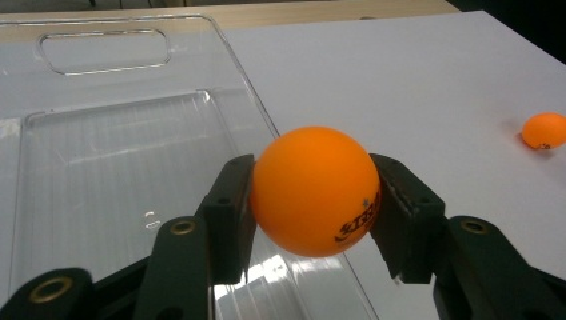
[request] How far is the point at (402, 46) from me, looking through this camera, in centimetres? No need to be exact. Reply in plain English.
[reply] About 41 centimeters.
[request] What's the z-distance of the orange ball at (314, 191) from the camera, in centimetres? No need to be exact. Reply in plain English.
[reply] Roughly 7 centimeters.
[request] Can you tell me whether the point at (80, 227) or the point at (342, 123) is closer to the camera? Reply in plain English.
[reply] The point at (80, 227) is closer to the camera.
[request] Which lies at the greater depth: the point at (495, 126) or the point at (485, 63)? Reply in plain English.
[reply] That would be the point at (485, 63).
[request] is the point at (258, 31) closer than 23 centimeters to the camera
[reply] nope
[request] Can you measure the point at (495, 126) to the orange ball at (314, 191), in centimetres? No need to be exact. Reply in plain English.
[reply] It's about 37 centimeters.
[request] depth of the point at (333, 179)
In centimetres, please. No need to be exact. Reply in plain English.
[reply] About 7 centimeters from the camera.
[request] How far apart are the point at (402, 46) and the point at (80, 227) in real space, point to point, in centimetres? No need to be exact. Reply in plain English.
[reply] Just about 43 centimeters.
